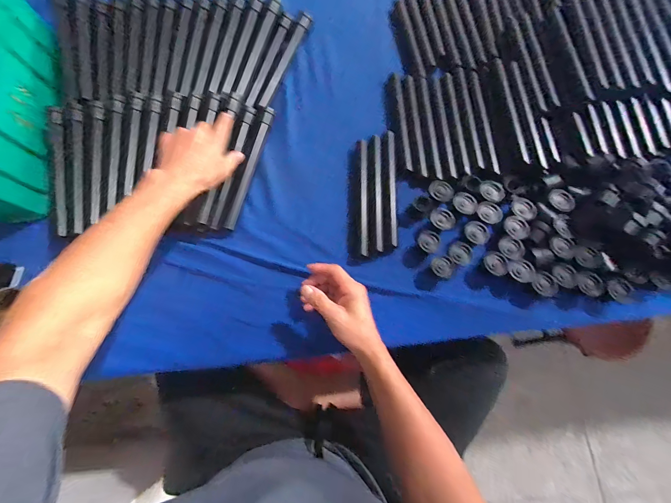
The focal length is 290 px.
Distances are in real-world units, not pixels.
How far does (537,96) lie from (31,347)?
756 millimetres

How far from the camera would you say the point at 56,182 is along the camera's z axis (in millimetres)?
491

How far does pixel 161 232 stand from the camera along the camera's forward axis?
1.276 feet

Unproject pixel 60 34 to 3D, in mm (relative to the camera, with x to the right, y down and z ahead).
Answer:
(-513, -404, 549)

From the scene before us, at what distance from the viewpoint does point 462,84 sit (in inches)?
21.81

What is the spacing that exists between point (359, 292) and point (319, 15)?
24.25 inches

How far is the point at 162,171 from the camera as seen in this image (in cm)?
39.1

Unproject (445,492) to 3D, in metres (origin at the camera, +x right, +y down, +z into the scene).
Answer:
(0.125, 0.274, 0.335)

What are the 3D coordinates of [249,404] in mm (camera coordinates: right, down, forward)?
(-154, 274, 529)

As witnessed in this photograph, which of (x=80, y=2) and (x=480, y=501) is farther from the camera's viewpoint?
(x=80, y=2)

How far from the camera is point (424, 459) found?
0.358 metres

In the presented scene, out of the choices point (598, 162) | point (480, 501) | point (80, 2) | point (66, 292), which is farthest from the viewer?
point (80, 2)

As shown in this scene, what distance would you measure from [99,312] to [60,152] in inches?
14.84

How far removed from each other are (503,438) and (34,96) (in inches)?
64.98

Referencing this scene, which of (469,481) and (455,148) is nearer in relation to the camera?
(469,481)

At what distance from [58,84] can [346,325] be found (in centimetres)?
68.7

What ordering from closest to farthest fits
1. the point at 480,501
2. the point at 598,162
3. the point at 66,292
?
1. the point at 66,292
2. the point at 480,501
3. the point at 598,162

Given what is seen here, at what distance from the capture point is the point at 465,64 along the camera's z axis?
561mm

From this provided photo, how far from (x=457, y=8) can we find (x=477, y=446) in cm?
146.3

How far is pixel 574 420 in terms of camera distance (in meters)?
0.953

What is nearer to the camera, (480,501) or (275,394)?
(480,501)

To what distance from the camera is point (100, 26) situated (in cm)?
56.8

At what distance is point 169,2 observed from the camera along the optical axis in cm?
59.8
